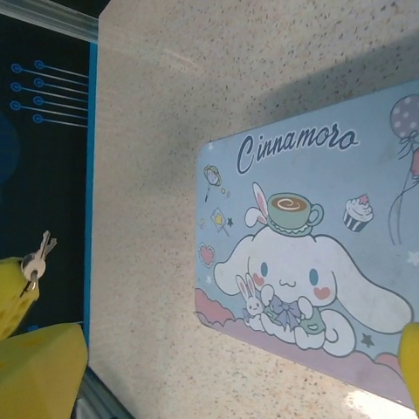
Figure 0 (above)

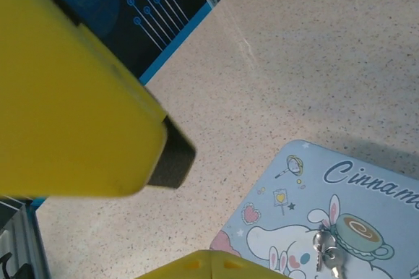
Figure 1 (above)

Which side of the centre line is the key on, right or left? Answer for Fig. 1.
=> right
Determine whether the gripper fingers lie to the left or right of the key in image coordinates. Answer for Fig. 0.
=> right
